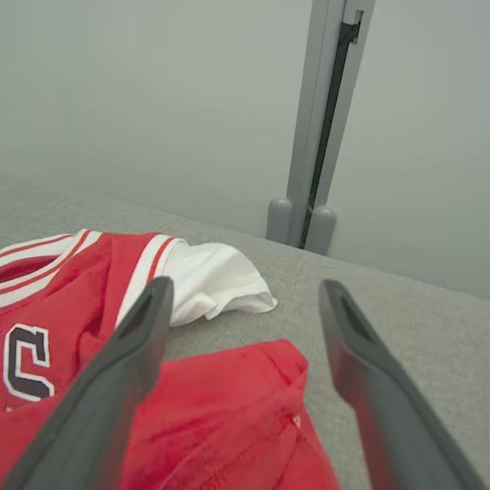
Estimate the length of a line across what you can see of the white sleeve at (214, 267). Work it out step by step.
Physical span: about 4.5 cm
Opposite edges: (211, 243), (222, 311)
Span in the image = sqrt((222 - 211)^2 + (311 - 243)^2) = 69 px
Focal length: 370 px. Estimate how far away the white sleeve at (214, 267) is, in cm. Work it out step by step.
Distance = focal length * physical span / span in the image = 370 * 4.5 / 69 = 24.1 cm
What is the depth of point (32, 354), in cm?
18.0
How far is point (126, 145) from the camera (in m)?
0.641
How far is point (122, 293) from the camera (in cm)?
21.1
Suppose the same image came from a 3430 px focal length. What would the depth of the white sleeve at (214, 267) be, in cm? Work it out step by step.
Distance = focal length * physical span / span in the image = 3430 * 4.5 / 69 = 223.7 cm
